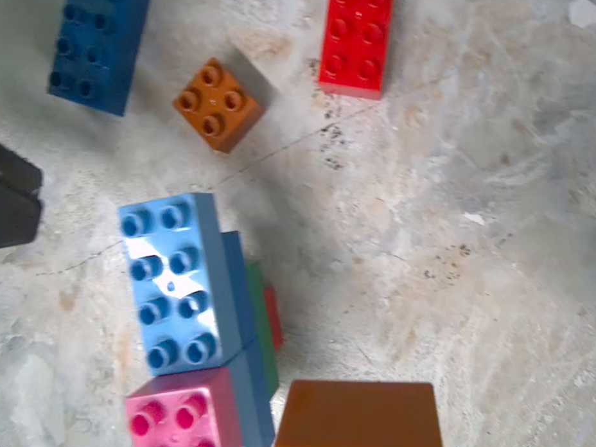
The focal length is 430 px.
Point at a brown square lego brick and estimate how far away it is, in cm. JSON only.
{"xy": [215, 104], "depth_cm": 21.9}
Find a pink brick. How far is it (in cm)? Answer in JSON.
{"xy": [181, 411], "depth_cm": 15.1}
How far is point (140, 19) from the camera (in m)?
0.233
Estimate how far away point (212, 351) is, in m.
0.166
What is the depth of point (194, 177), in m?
0.242
